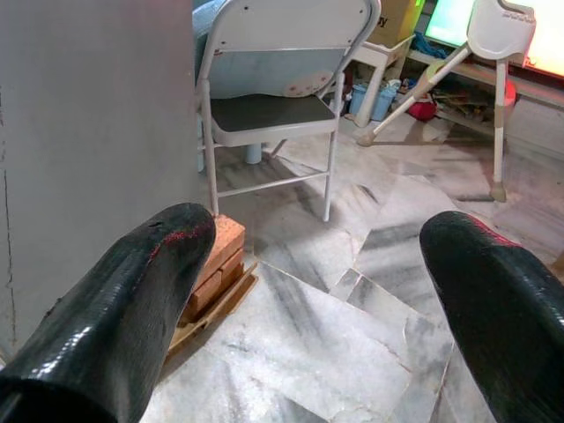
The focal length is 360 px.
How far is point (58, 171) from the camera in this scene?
447mm

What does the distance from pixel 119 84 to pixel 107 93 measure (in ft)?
0.08

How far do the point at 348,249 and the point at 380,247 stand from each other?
0.12m

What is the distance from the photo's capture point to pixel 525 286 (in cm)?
6.5

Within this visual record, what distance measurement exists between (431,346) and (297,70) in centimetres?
82.2

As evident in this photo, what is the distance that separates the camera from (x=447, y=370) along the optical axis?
91.3 cm

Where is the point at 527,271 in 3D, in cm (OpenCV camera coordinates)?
(4.6, 1.2, 6.7)

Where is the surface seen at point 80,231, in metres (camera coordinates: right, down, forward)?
(-0.291, 0.034, 0.514)

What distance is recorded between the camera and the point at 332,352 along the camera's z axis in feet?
2.98

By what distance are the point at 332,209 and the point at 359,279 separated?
0.33m

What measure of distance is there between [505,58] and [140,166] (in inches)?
56.43

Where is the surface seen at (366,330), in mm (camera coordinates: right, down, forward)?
(226, 333, 964)

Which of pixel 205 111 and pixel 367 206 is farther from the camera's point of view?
pixel 367 206

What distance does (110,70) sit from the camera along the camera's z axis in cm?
46.5

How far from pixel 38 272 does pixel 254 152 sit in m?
1.04

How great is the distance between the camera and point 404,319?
3.310 feet

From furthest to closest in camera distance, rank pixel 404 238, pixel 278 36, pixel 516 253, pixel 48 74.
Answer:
pixel 404 238, pixel 278 36, pixel 48 74, pixel 516 253

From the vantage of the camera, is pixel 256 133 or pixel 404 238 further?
pixel 404 238

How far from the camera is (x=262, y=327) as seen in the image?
36.71 inches

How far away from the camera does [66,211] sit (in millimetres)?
479

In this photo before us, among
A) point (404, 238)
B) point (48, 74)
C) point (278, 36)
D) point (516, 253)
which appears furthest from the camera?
point (404, 238)

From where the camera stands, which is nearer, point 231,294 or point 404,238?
point 231,294

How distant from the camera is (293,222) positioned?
1252 millimetres
